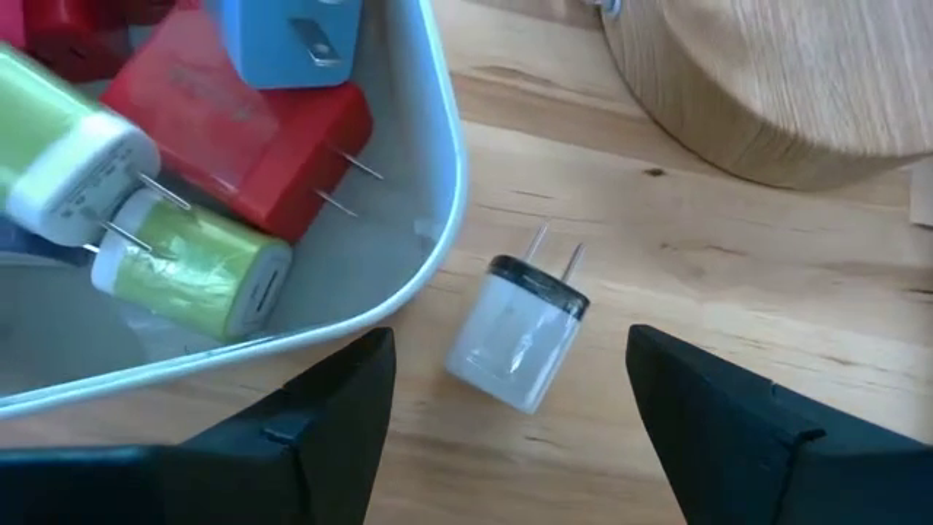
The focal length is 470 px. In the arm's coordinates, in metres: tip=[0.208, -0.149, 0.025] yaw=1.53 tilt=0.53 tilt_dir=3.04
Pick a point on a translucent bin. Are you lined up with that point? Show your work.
Translucent bin: pixel (85, 349)
Spot straight below the gripper: (516, 343)
Error right in the picture ≈ -0.124 m
Error up in the picture ≈ -0.003 m
Picture right, in the arm's axes = (cos(yaw), sin(yaw)) = (cos(1.53), sin(1.53)) = (0.041, 0.999)
Picture up, in the arm's axes = (-sin(yaw), cos(yaw)) = (-0.999, 0.041)
Move = error right × picture right + error up × picture up = -0.124 × (0.041, 0.999) + (-0.003) × (-0.999, 0.041) = (-0.002, -0.124) m
Goal = tip + move = (0.208, -0.149) + (-0.002, -0.124) = (0.206, -0.273) m
Length of the move = √((-0.002)² + (-0.124)²) = 0.124 m
Lined up (within 0.02 m)? 0.124 ≥ 0.02, so no
